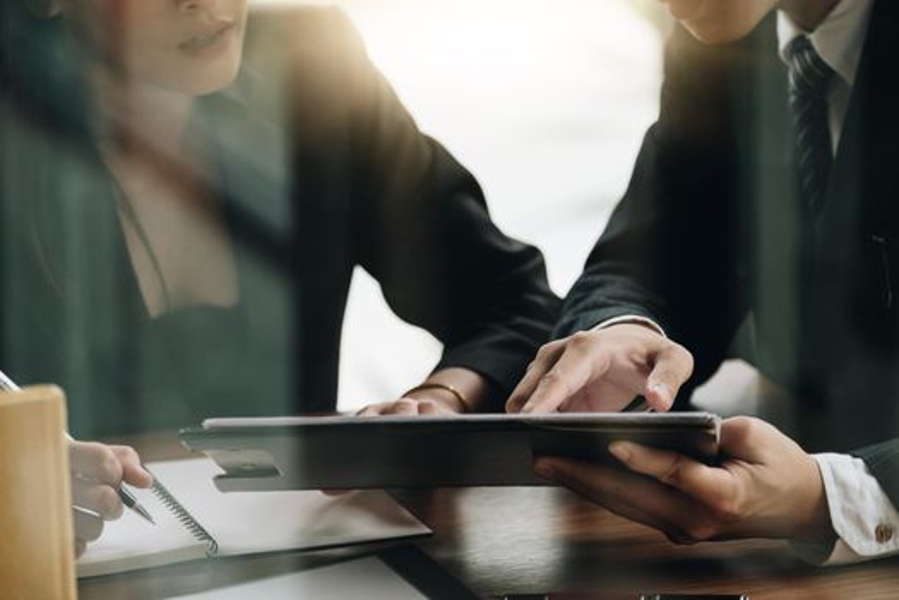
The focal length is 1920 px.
Roughly how long would you say the clipboard is, in feet? Reply in plain English. -> In the real world, the longest dimension of the clipboard is about 1.1 feet.
Find the depth of the clipboard. Use feet. Reply in plain English. -> Seen from the camera, the clipboard lies at a depth of 3.8 feet.
How far is the dark necktie at (810,120) from me, looking through this camera, in feet? Reply in plain English. -> The dark necktie at (810,120) is at a depth of 5.2 feet.
